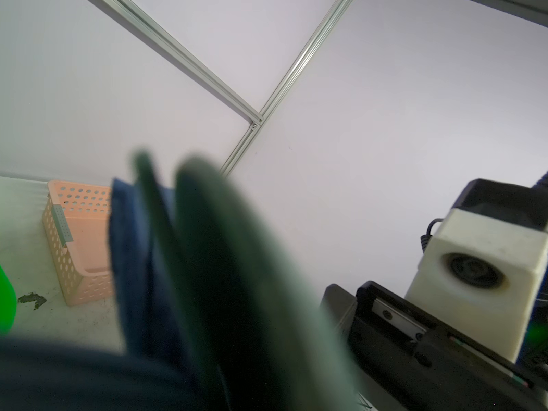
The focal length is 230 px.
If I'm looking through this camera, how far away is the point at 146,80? About 19.7 in.
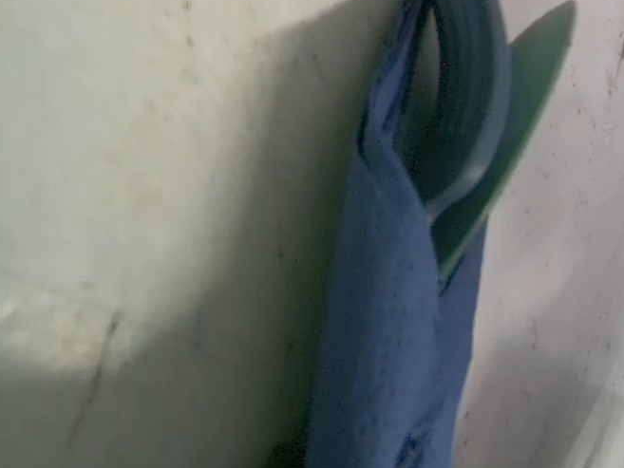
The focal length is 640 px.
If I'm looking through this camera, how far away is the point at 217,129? About 3.2 in.
